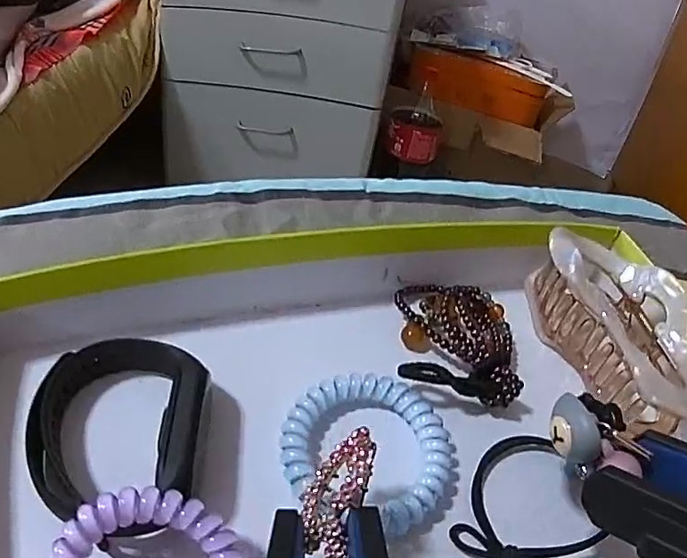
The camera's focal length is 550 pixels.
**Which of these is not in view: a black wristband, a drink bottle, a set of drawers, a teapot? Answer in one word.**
Teapot

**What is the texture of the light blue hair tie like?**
It is coiled in a spiral, like a telephone cord.

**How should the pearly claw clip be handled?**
Gently, without forcing its teeth.

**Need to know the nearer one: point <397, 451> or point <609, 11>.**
point <397, 451>

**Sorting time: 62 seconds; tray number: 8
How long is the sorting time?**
The sorting time is 62 seconds.

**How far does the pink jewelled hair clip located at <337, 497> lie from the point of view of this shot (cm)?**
12.6 cm

